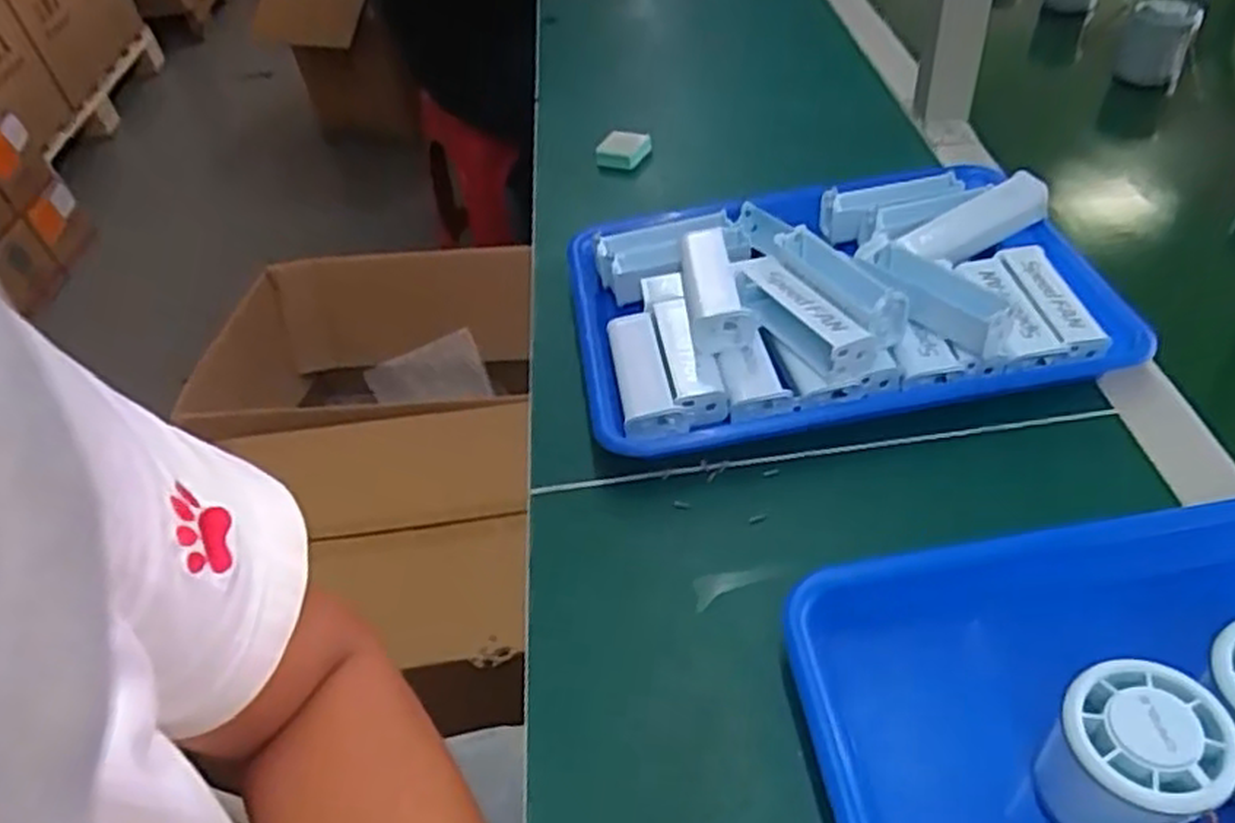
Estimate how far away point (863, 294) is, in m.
0.53
